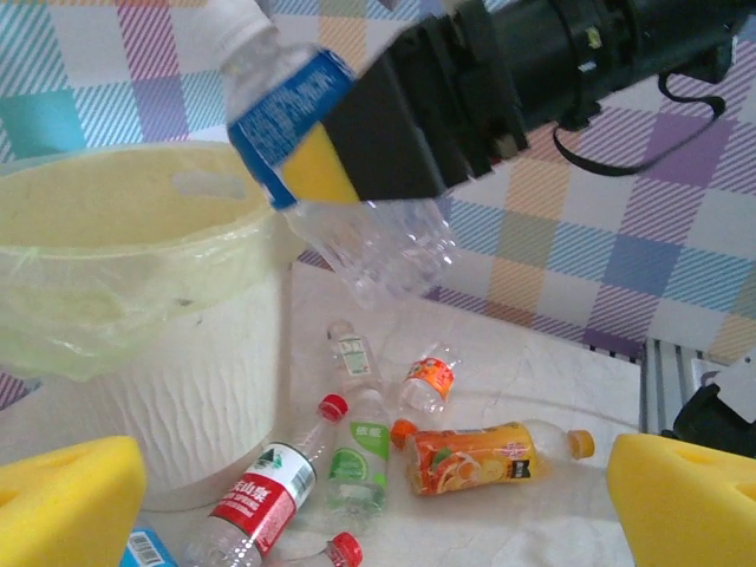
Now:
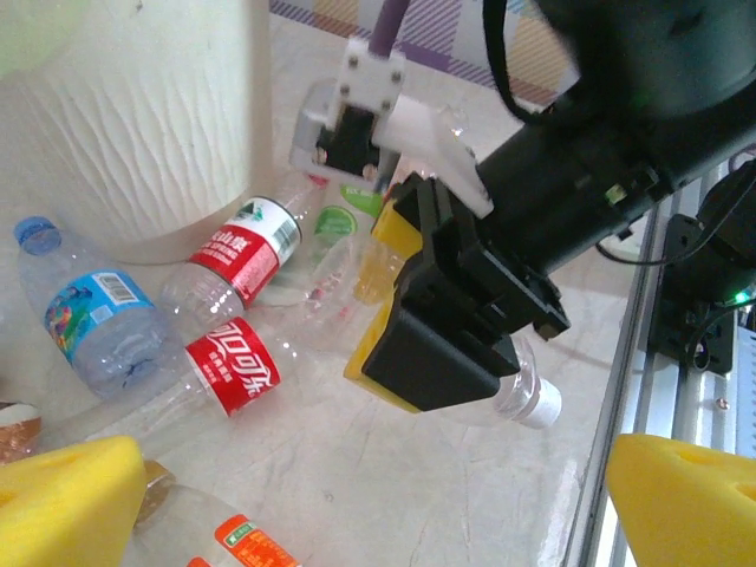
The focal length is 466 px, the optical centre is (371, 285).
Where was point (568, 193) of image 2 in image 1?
moved
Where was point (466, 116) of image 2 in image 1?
[456, 348]
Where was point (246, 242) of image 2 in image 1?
[266, 492]
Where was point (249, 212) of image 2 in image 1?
[270, 459]
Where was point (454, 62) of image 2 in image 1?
[444, 290]
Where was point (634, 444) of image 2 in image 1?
on the gripper
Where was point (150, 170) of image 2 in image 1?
[188, 432]
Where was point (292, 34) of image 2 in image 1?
[306, 276]
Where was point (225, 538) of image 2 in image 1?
out of view
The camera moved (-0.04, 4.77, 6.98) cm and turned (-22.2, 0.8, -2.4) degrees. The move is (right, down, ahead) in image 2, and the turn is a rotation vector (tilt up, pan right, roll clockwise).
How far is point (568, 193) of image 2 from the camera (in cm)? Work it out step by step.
Same point in image 1: it moved, so can't triangulate
Estimated depth ≈ 16.9 cm
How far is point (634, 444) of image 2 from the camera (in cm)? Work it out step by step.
Same point in image 1: it moves with the camera, so can't triangulate
Estimated depth ≈ 8.5 cm
